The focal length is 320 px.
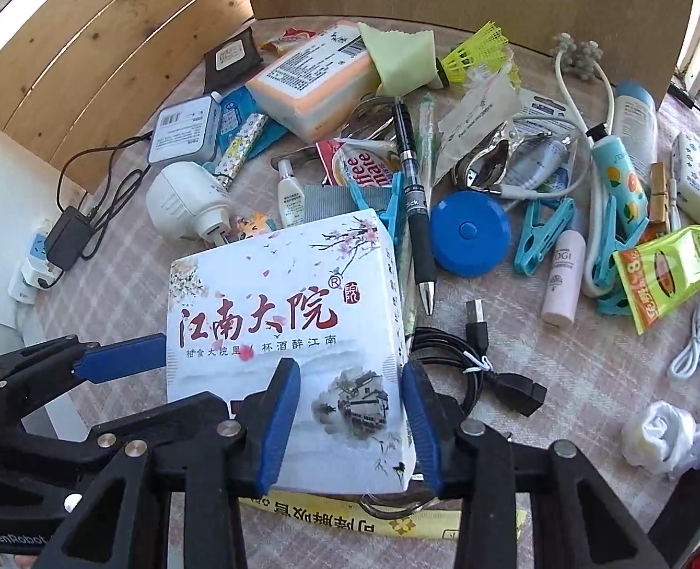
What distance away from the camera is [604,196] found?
0.15 meters

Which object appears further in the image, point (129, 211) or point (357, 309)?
point (129, 211)

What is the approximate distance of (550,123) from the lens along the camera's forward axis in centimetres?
18.9

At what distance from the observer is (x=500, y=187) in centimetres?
17.4

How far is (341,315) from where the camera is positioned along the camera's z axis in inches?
5.19

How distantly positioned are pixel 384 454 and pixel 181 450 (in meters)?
0.08

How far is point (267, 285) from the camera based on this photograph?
0.15 meters

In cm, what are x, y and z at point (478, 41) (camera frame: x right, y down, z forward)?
(10.2, -19.3, 18.6)

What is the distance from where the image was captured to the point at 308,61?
207mm

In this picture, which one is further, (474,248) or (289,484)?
(474,248)

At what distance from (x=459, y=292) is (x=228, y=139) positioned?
0.24m

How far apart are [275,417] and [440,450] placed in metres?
0.05

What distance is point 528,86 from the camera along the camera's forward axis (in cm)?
21.0

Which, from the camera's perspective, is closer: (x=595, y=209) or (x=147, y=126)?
(x=595, y=209)

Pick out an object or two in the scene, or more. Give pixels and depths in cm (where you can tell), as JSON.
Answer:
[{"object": "box", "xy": [270, 311], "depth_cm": 14.2}, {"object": "black USB cable", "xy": [479, 364]}]

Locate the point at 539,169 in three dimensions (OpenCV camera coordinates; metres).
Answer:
(0.123, -0.075, 0.173)

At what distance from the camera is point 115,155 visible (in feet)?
1.09

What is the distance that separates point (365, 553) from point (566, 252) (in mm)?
214
